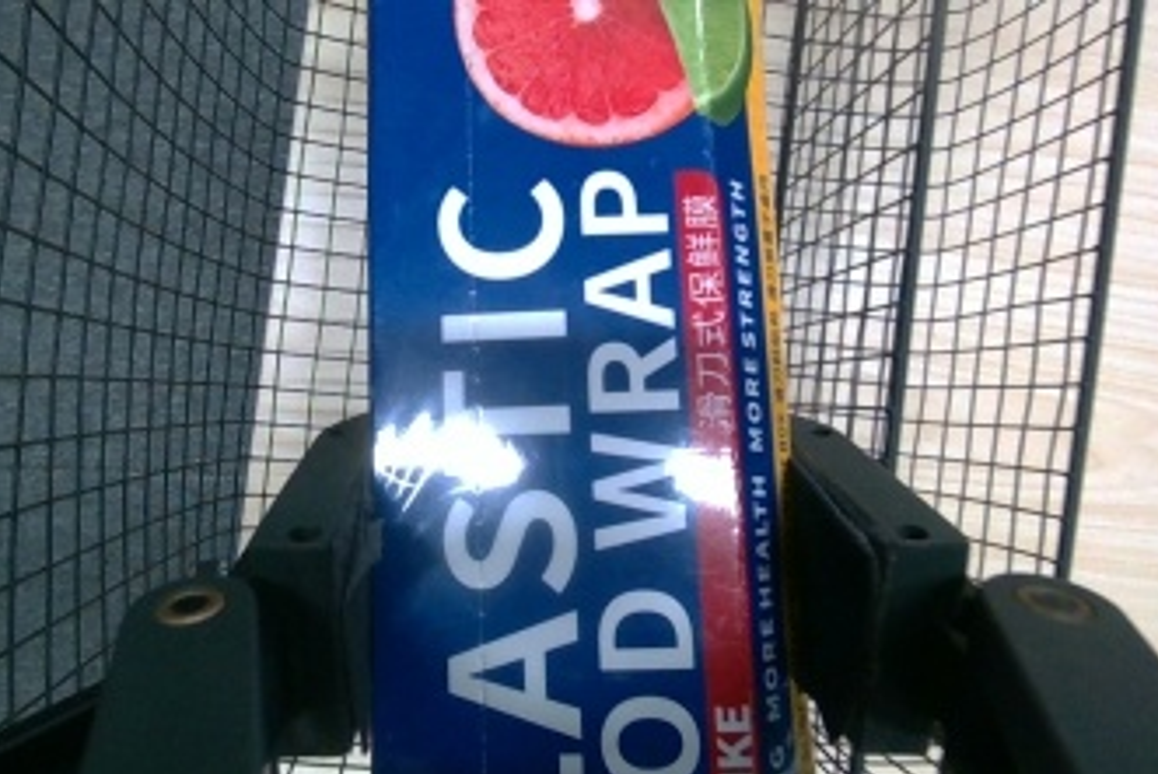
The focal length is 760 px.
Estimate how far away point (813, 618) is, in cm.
8.1
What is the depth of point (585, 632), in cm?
8.1
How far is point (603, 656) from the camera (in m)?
0.081
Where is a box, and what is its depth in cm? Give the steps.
Location: (565, 436)
Endpoints: (362, 422), (781, 417)
Apparent size = √((781 - 362)² + (422 - 417)²) = 419 px
Physical size ≈ 4.7 cm
Depth = focal length · physical size / apparent size = 760 · 4.7 / 419 = 8.5 cm
